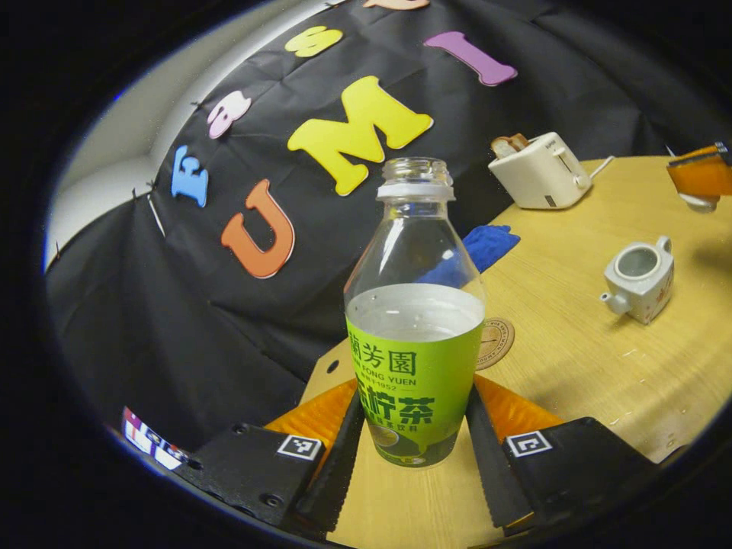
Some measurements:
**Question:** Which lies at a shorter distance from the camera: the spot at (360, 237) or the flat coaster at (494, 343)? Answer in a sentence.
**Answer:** Of the spot at (360, 237) and the flat coaster at (494, 343), the one in front from the camera's view is the flat coaster at (494, 343).

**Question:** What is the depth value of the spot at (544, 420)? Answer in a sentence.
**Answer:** The spot at (544, 420) has a depth from the camera of 63 millimeters.

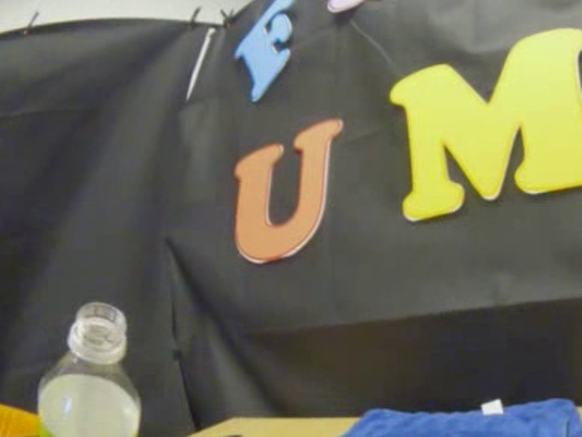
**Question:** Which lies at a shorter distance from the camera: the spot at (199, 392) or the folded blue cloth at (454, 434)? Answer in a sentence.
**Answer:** Of the spot at (199, 392) and the folded blue cloth at (454, 434), the one in front from the camera's view is the folded blue cloth at (454, 434).

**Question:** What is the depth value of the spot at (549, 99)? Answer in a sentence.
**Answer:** The spot at (549, 99) has a depth from the camera of 717 millimeters.

